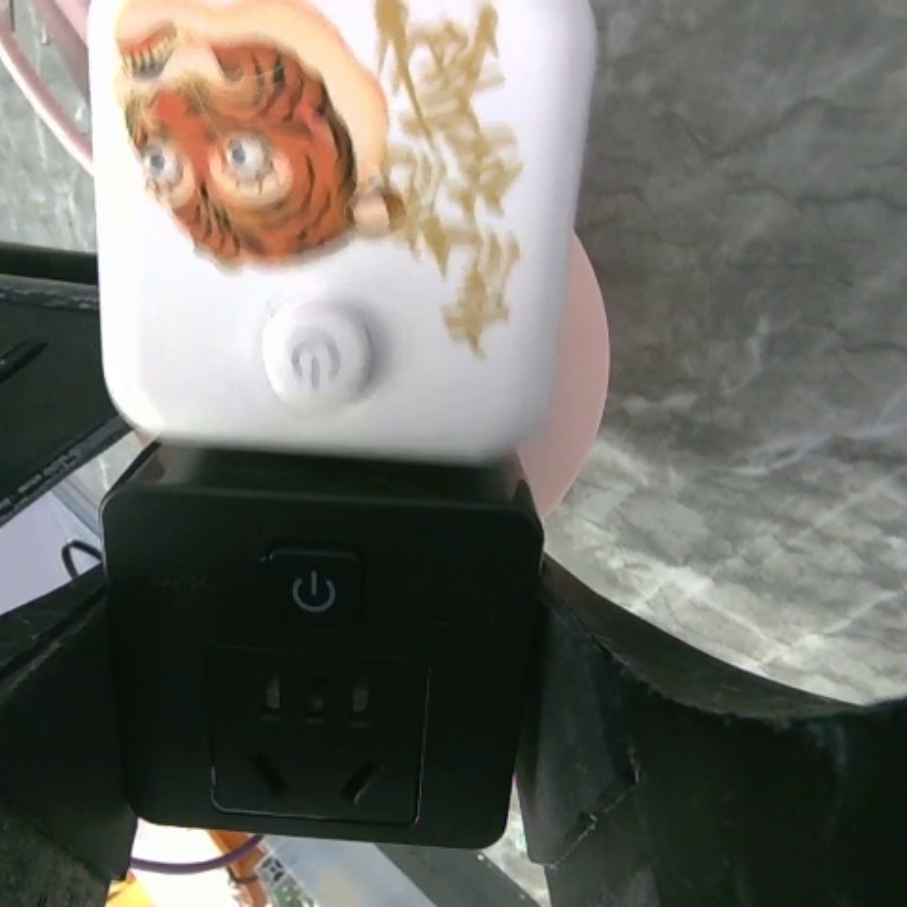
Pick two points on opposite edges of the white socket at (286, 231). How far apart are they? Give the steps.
Real span ~ 5.8 cm
Edge pixels: (99, 231), (571, 231)
Span in pixels = 571 - 99 = 472 px
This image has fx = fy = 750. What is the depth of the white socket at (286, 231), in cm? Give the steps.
Distance from the camera = focal length * real span / span in pixels = 750 * 5.8 / 472 = 9.2 cm
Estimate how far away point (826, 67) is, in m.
0.113
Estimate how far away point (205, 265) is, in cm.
9.1
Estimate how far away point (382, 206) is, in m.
0.087
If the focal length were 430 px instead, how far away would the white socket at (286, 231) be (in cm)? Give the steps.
Distance from the camera = focal length * real span / span in pixels = 430 * 5.8 / 472 = 5.3 cm
